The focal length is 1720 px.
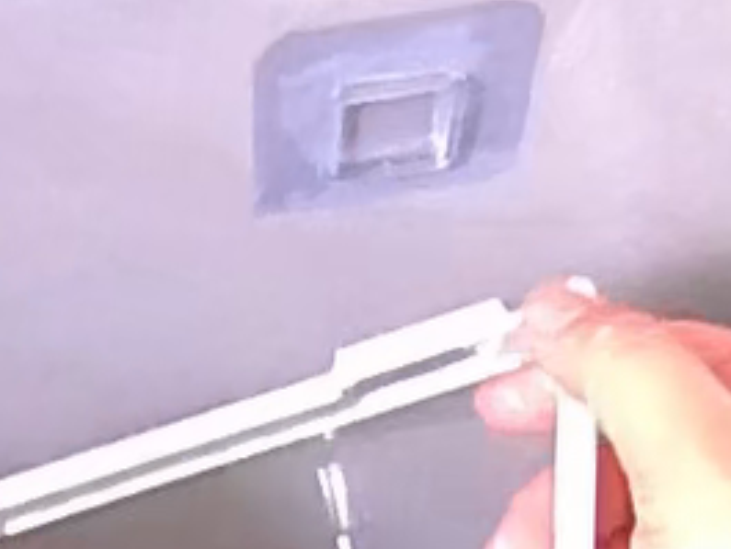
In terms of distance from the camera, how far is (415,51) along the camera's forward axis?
329 mm

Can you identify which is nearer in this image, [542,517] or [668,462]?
[668,462]

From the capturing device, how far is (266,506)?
775mm

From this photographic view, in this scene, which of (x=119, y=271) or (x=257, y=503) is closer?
(x=119, y=271)

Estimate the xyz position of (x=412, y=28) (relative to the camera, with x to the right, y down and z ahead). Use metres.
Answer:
(0.009, -0.046, 0.326)

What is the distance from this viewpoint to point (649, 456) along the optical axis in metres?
0.294

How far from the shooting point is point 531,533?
0.341 metres

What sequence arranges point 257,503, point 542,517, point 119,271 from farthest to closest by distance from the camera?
point 257,503, point 119,271, point 542,517

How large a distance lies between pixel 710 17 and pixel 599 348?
0.133m

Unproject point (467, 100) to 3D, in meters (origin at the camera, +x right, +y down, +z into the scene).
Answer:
(0.021, -0.035, 0.349)

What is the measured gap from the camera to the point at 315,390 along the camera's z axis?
32.9 cm

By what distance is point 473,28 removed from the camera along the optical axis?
1.075ft

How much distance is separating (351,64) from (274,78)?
0.049 feet

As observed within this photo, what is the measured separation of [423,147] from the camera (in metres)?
0.352

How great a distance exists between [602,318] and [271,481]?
1.558 feet

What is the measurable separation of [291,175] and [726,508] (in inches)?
4.56

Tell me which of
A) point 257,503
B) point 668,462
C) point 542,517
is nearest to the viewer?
point 668,462

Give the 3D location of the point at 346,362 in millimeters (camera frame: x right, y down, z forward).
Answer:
(-4, 17, 330)

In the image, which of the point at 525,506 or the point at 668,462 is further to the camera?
the point at 525,506

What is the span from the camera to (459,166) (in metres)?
0.360

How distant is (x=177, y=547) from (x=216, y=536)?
0.018 metres

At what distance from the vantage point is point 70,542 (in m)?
0.757
